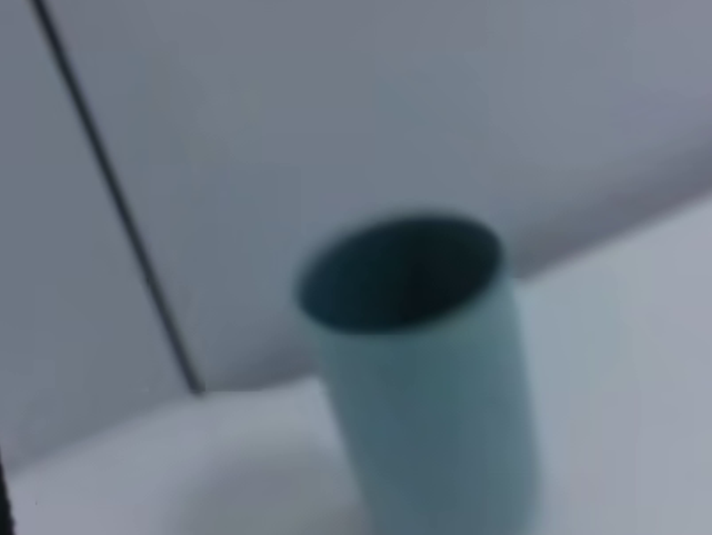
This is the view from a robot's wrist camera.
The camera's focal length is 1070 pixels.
**Question:** Which has the lower depth value, the spot at <666, 252> or the teal tumbler near <422, 383>?
(A) the spot at <666, 252>
(B) the teal tumbler near <422, 383>
**Answer:** B

**Question:** Measure the spot at <201, 317> to the teal tumbler near <422, 383>, straight line.
(A) 36.0 centimeters
(B) 19.4 centimeters
(C) 124.8 centimeters
(D) 67.1 centimeters
**Answer:** B

**Question:** Say the depth of the spot at <392, 179>.
(A) 25.8 centimeters
(B) 53.2 centimeters
**Answer:** B

**Question:** how far is it the spot at <270, 110> to the spot at <659, 36>
(A) 21.6 centimeters
(B) 34.4 centimeters
(C) 13.5 centimeters
**Answer:** A

**Question:** what is distance of the spot at <270, 110> to the camera
(A) 15.4 centimeters
(B) 49.2 centimeters
(C) 8.6 centimeters
(D) 27.6 centimeters
**Answer:** B

